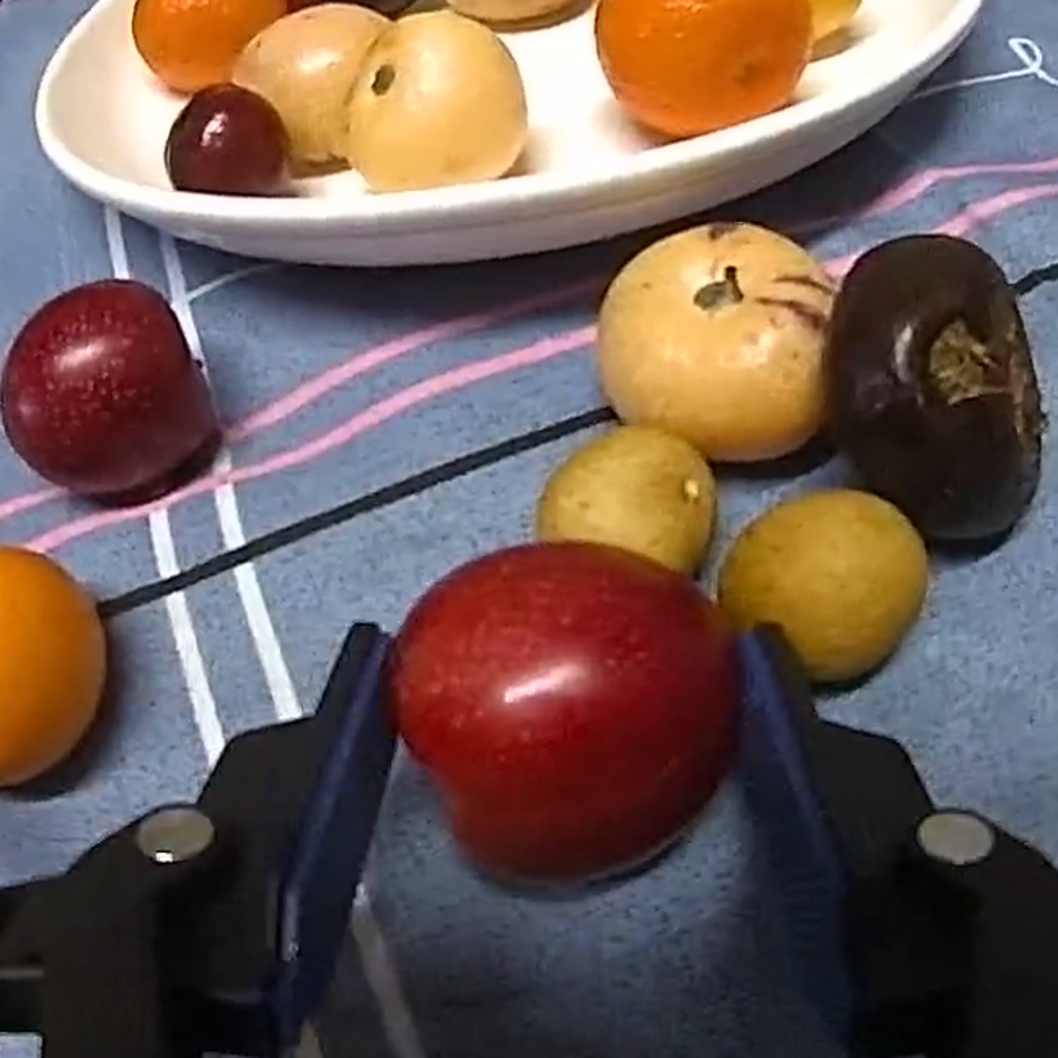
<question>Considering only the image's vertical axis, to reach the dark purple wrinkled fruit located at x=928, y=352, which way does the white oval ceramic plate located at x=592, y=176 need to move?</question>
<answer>down</answer>
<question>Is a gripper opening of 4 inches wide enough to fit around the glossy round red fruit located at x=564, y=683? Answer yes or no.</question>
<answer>yes</answer>
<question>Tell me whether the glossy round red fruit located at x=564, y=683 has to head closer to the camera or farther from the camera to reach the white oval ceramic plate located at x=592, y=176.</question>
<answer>farther</answer>
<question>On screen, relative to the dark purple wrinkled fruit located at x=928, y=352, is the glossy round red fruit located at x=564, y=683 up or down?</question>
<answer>down</answer>
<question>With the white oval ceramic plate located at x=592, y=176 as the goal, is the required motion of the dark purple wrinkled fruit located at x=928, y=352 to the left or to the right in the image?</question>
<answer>left</answer>
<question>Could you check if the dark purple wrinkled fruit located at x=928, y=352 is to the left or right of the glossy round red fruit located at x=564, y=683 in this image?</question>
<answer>right</answer>
